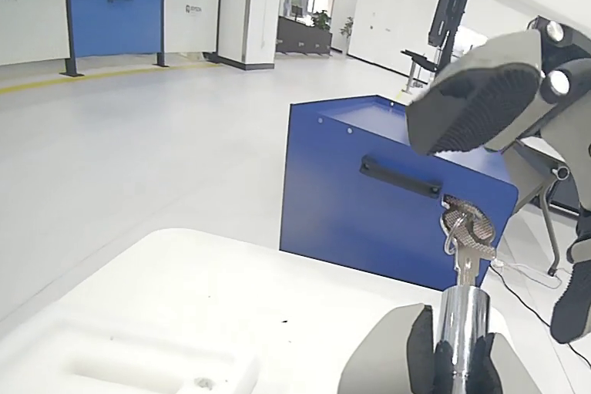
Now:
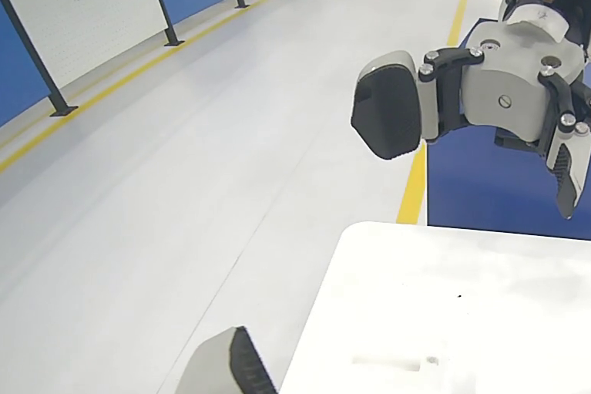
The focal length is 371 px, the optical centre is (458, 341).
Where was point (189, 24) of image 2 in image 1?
[96, 63]
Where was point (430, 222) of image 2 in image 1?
[281, 247]
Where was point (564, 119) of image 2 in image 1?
moved
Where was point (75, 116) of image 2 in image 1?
out of view
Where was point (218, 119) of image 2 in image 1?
[88, 148]
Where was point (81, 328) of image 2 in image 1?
out of view
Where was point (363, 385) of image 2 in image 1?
out of view
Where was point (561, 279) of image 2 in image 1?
hidden
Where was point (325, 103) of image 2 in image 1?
[219, 161]
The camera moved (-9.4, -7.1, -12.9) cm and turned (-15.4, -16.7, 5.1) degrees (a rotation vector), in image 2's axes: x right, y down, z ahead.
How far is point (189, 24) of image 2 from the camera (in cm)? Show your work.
Match in image 1: (96, 63)
Lens distortion: too large to triangulate
Depth by eye: about 336.9 cm
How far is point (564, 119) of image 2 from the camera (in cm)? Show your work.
Match in image 1: it moved, so can't triangulate
Depth by eye: about 20.5 cm
